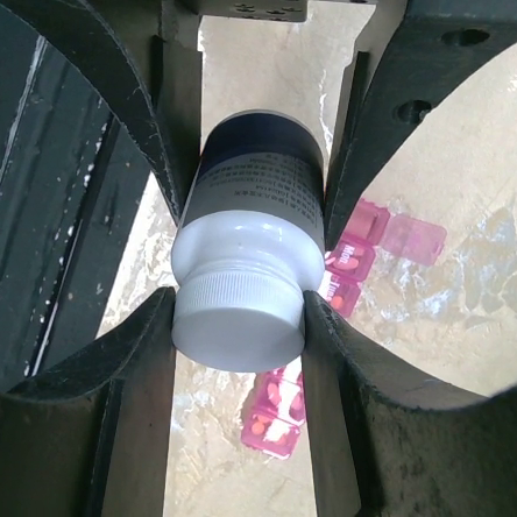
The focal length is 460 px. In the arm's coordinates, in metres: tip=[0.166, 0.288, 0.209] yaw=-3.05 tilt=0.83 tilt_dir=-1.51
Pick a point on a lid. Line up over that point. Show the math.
Lid: pixel (236, 318)
Going straight down, the gripper lands at: (240, 299)
Gap right in the picture ≈ -0.001 m
Gap up in the picture ≈ -0.001 m
Picture right, in the arm's axes = (cos(yaw), sin(yaw)) = (cos(-3.05), sin(-3.05)) = (-0.996, -0.091)
Picture up, in the arm's axes = (-sin(yaw), cos(yaw)) = (0.091, -0.996)
Move = gap right × picture right + gap up × picture up = -0.001 × (-0.996, -0.091) + (-0.001) × (0.091, -0.996) = (0.001, 0.001) m
Goal = tip + move = (0.166, 0.288) + (0.001, 0.001) = (0.167, 0.289) m
Length of the move = √(0.001² + 0.001²) = 0.001 m
Lined up already (within 0.02 m)? 0.001 < 0.02, so yes
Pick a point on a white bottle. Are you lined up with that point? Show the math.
White bottle: pixel (247, 255)
Going straight down, the gripper lands at: (240, 299)
Gap right in the picture ≈ 0.002 m
Gap up in the picture ≈ 0.016 m
Picture right, in the arm's axes = (cos(yaw), sin(yaw)) = (cos(-3.05), sin(-3.05)) = (-0.996, -0.091)
Picture up, in the arm's axes = (-sin(yaw), cos(yaw)) = (0.091, -0.996)
Move = gap right × picture right + gap up × picture up = 0.002 × (-0.996, -0.091) + 0.016 × (0.091, -0.996) = (-0.001, -0.016) m
Goal = tip + move = (0.166, 0.288) + (-0.001, -0.016) = (0.165, 0.272) m
Length of the move = √((-0.001)² + (-0.016)²) = 0.016 m
Lined up (within 0.02 m)? 0.016 < 0.02, so yes
